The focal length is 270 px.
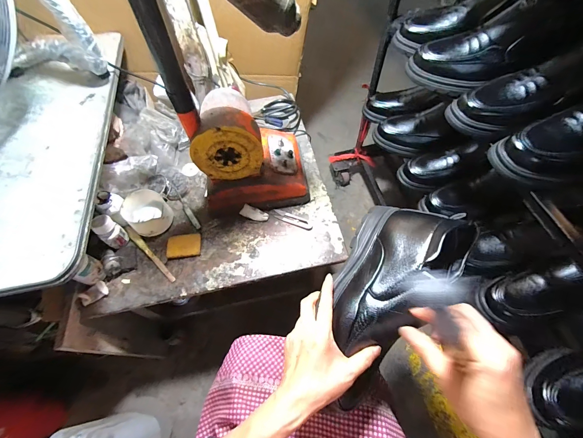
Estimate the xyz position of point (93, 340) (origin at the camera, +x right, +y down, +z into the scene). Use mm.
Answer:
(-414, 253, 559)

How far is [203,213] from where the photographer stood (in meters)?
0.64

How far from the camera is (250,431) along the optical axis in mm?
280

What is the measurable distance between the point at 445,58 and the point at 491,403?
1.757ft

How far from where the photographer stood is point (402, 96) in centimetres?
74.6

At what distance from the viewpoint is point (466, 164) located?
609 millimetres

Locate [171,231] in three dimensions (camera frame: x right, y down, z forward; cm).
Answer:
(-27.5, 2.9, 61.3)

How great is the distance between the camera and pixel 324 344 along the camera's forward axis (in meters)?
0.30

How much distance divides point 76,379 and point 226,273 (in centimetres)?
65.7

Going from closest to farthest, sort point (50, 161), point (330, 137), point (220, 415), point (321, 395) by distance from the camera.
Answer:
1. point (321, 395)
2. point (220, 415)
3. point (50, 161)
4. point (330, 137)

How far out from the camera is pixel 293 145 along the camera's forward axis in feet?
2.14

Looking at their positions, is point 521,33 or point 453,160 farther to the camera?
point 453,160

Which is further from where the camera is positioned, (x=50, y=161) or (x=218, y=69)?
(x=218, y=69)

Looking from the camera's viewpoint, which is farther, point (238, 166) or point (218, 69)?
point (218, 69)

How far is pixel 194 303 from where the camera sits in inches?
32.91

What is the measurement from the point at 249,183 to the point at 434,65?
42.3 centimetres

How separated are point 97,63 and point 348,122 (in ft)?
3.45

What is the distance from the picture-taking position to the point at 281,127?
0.74 meters

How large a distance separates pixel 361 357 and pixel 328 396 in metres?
0.06

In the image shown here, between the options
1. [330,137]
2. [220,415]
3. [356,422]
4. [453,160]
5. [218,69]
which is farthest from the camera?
[330,137]

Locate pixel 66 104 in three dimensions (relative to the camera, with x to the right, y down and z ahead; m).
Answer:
(-0.461, -0.234, 0.547)

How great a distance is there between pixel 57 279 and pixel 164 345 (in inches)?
21.12

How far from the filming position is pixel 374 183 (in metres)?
1.01
